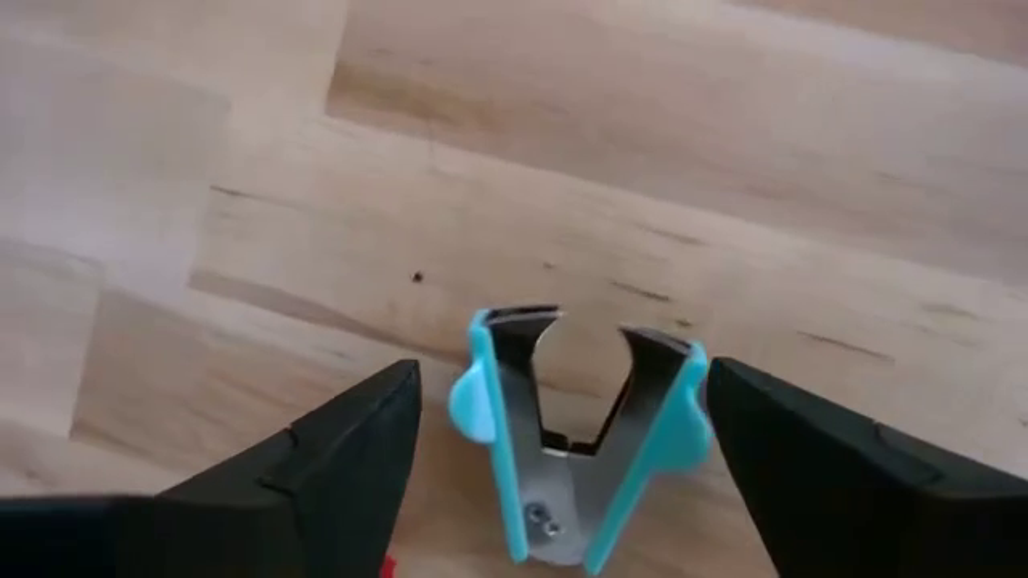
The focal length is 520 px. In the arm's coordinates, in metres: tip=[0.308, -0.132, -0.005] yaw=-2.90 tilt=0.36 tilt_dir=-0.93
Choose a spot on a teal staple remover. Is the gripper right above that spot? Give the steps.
Teal staple remover: pixel (569, 482)
Going straight down, the gripper lands at: (574, 372)
Gap right in the image ≈ 0.001 m
Gap up in the image ≈ -0.019 m
Image right, in the arm's axes = (cos(yaw), sin(yaw)) = (cos(-2.90), sin(-2.90)) = (-0.971, -0.239)
Image up, in the arm's axes = (-sin(yaw), cos(yaw)) = (0.239, -0.971)
Move = gap right × image right + gap up × image up = 0.001 × (-0.971, -0.239) + (-0.019) × (0.239, -0.971) = (-0.006, 0.018) m
Target = tip + move = (0.308, -0.132) + (-0.006, 0.018) = (0.302, -0.114) m
Distance to move = √((-0.006)² + 0.018²) = 0.019 m
Lined up (within 0.02 m)? 0.019 < 0.02, so yes
